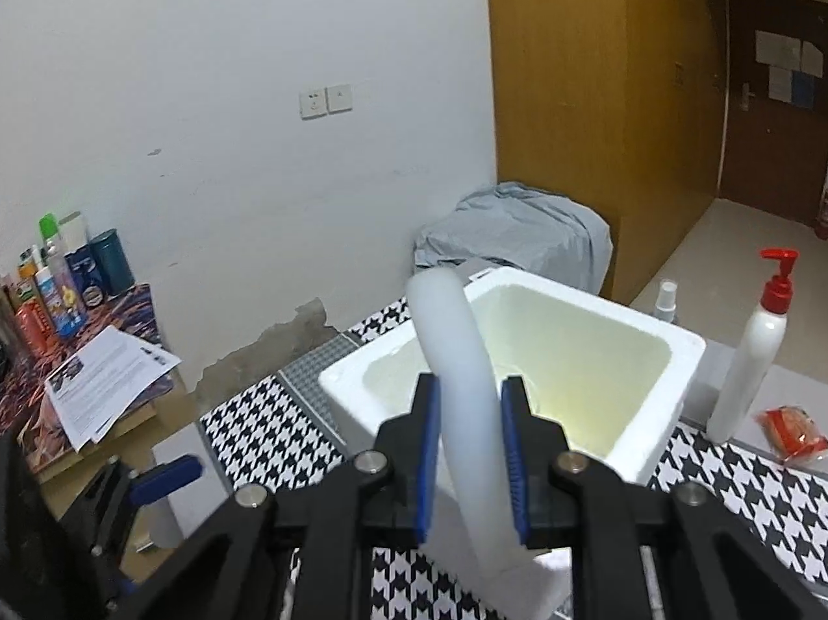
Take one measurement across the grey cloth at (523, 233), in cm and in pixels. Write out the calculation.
Physical size ≈ 65.1 cm
Edge pixels: (438, 221), (611, 246)
Size in pixels = sqrt((611 - 438)^2 + (246 - 221)^2) = 175 px
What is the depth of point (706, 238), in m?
2.453
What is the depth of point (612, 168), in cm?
132.9
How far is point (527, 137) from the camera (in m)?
1.519
